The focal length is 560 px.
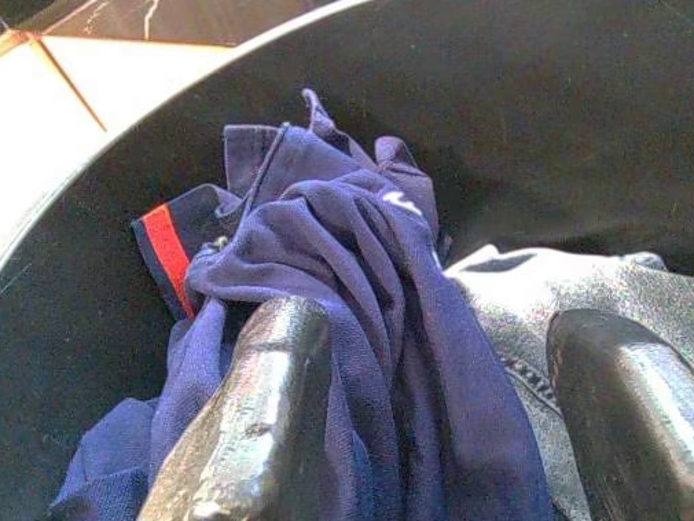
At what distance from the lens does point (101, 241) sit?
22.2 cm

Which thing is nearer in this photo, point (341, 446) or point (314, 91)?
point (341, 446)

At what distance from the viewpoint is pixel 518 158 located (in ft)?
0.896

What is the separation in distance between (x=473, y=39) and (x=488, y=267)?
0.113 m

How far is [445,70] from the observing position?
25.0 cm

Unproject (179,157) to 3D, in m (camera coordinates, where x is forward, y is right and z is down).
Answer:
(0.240, -0.069, -0.042)

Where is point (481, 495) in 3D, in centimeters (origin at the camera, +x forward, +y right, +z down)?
(13.9, 3.4, 6.0)

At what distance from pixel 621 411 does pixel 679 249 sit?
0.224 metres

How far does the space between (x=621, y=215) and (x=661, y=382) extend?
227 millimetres

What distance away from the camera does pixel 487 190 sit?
28.9 cm

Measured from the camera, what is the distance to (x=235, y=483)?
0.060 metres

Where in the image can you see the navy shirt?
(357, 304)

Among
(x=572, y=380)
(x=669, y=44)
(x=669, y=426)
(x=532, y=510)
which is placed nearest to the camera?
(x=669, y=426)

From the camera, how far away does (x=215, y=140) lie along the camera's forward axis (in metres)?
0.247

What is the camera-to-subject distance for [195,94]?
234 mm

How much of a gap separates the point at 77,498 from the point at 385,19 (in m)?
0.205

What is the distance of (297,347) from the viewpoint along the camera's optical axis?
79 millimetres

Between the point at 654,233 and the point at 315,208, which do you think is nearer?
the point at 315,208
